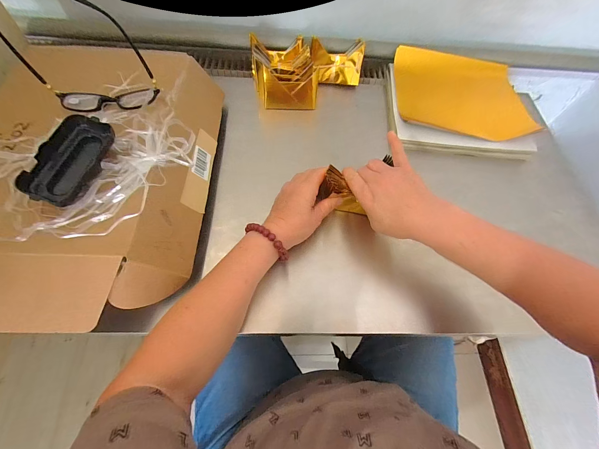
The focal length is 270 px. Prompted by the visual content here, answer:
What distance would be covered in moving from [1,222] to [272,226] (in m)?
0.288

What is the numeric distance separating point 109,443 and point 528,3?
0.899m

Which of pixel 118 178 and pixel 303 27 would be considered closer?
pixel 118 178

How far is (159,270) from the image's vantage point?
1.018 ft

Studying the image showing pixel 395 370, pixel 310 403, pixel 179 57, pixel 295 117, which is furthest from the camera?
pixel 295 117

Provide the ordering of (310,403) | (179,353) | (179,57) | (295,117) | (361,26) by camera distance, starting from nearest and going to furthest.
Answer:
(179,353)
(310,403)
(179,57)
(295,117)
(361,26)

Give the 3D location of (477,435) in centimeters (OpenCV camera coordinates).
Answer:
(64.3, 76.2, 96.4)

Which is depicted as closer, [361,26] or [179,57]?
[179,57]

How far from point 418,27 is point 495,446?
131.8 cm

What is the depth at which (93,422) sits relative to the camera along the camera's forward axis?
0.692 feet

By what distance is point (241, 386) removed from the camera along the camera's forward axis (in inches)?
17.32

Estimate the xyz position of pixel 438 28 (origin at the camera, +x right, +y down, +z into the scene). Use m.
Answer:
(0.307, -0.433, 0.590)

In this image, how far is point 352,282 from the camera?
46.6 cm

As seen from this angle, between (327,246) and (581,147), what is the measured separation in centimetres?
81.0

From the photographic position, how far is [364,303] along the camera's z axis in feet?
1.524

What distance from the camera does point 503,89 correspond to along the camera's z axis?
0.536 meters

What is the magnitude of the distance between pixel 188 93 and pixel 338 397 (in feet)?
1.512

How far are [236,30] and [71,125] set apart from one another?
39.1 centimetres

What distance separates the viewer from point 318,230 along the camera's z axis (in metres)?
0.440

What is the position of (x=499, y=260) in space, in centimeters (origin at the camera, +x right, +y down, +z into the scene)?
(20.1, 3.7, 26.9)

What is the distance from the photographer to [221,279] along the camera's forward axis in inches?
12.05

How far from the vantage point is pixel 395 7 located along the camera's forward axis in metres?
0.595

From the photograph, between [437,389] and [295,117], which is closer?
[437,389]
